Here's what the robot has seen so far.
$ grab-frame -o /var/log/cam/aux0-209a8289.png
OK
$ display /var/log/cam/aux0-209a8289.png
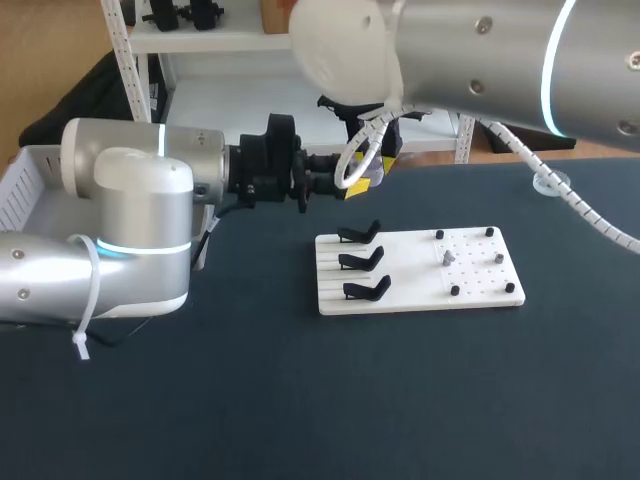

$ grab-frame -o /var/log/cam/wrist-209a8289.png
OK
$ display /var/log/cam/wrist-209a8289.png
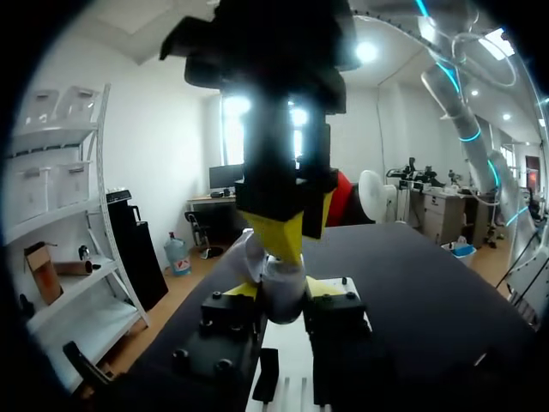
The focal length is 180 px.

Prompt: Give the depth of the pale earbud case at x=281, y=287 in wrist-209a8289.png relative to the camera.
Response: 0.09 metres

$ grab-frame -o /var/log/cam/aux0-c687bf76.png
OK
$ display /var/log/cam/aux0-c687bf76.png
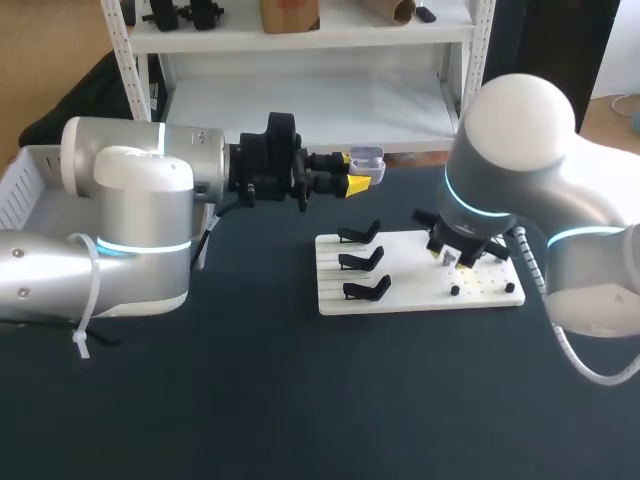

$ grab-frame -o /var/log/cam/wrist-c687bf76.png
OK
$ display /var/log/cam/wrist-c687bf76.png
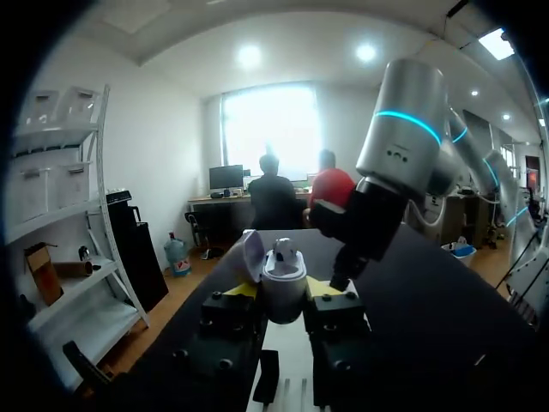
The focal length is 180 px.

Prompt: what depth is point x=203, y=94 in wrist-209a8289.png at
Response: 2.51 metres

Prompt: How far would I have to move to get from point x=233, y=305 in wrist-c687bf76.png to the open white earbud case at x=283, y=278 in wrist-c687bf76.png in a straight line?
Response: 0.03 metres

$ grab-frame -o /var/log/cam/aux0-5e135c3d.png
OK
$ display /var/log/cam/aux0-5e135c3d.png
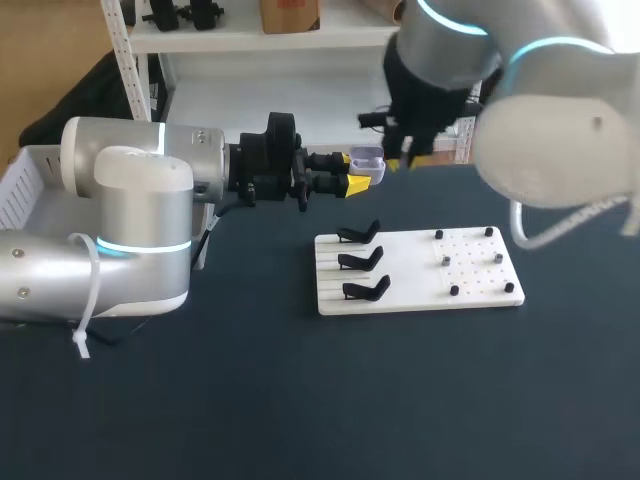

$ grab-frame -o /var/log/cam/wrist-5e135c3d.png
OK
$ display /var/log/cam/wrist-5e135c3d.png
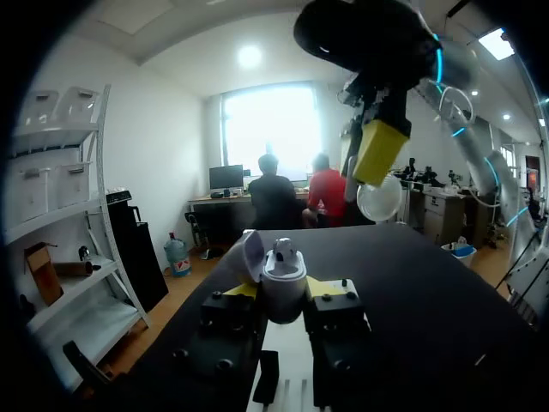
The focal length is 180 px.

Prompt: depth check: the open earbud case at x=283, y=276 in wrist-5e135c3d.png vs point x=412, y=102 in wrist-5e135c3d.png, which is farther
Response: Point x=412, y=102 in wrist-5e135c3d.png

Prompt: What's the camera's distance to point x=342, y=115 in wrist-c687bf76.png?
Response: 2.46 metres

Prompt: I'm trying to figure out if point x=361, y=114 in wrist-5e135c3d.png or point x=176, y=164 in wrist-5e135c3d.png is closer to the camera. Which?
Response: Point x=361, y=114 in wrist-5e135c3d.png

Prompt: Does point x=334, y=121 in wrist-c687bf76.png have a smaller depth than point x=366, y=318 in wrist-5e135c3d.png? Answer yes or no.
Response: No

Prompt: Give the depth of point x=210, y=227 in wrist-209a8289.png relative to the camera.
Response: 2.36 metres

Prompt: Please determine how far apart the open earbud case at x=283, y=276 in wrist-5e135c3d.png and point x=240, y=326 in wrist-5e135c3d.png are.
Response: 0.03 metres

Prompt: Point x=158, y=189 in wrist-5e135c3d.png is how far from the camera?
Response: 1.76 metres

